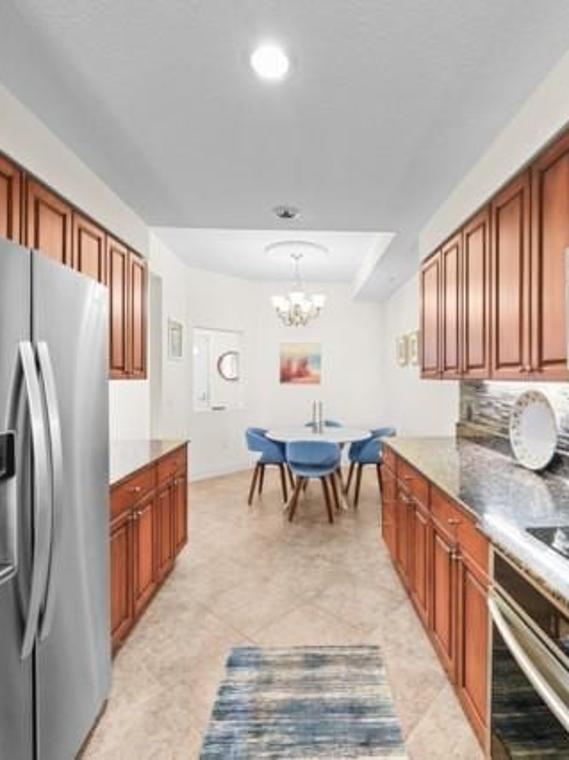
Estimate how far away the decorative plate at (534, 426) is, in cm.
210.9
